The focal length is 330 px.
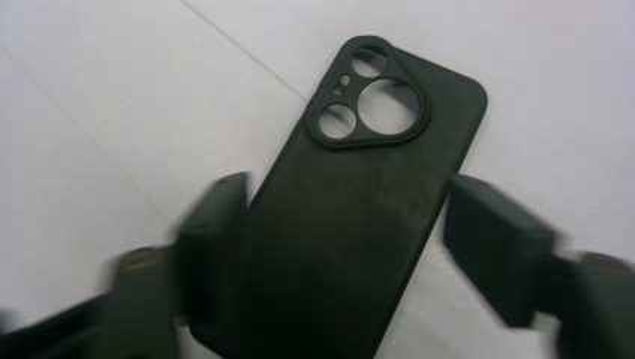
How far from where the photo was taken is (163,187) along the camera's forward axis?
163mm

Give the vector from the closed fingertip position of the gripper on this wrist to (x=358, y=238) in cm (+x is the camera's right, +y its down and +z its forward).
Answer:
(0.9, 1.9, 2.8)

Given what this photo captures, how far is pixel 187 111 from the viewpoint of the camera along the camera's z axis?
0.173 metres

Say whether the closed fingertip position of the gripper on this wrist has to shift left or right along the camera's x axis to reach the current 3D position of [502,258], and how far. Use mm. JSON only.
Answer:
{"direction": "right", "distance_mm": 32}

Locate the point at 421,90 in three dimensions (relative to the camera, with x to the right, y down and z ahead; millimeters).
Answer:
(49, -42, 154)

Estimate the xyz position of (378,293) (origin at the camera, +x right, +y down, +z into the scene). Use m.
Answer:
(0.025, 0.048, 0.135)

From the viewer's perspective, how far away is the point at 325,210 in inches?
5.66

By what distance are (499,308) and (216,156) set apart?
0.137m

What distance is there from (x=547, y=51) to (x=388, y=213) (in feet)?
0.408

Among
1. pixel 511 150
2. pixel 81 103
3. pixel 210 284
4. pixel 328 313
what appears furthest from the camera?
pixel 81 103

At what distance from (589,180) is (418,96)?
8.9 cm

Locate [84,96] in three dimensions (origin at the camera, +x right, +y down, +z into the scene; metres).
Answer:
(-0.129, -0.046, 0.179)

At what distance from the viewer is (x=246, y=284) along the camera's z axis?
13.9 centimetres

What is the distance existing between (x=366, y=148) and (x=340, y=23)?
0.080 m

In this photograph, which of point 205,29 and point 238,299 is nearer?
point 238,299

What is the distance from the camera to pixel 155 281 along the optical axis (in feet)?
0.198

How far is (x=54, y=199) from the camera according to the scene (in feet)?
0.542

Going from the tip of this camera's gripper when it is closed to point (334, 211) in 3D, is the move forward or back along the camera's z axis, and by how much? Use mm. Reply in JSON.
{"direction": "forward", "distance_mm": 31}

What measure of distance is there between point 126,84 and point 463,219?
0.183 metres

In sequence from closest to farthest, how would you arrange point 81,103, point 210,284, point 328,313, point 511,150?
1. point 210,284
2. point 328,313
3. point 511,150
4. point 81,103

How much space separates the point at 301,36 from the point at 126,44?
101 millimetres

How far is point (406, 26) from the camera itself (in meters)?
0.178

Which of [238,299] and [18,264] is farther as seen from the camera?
[18,264]

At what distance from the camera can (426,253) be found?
148 mm

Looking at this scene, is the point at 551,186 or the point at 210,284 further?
the point at 551,186

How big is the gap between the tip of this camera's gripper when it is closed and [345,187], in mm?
33

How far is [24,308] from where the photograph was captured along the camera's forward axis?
15.3 centimetres
